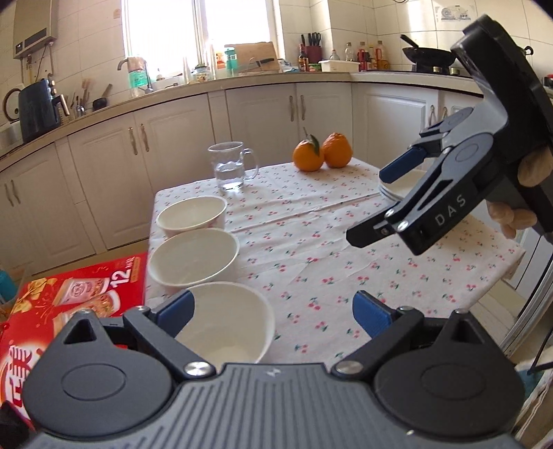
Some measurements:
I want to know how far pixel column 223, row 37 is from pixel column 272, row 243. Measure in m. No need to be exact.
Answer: 1.76 m.
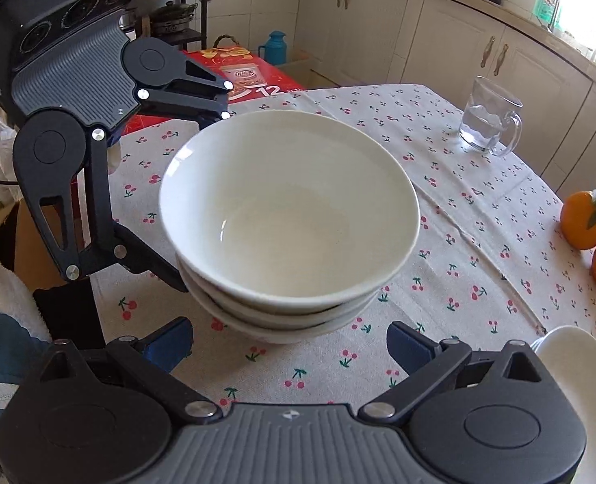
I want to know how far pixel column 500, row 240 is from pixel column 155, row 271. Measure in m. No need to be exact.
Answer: 0.31 m.
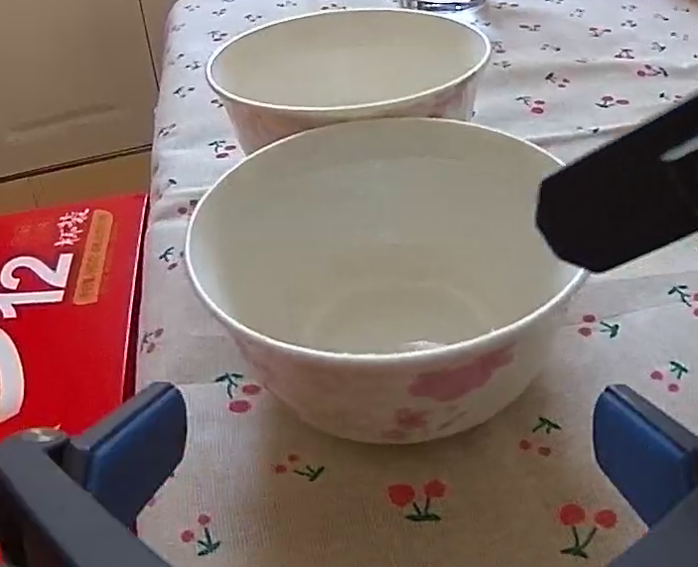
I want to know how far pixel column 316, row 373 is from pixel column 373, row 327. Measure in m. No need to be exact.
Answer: 0.08 m.
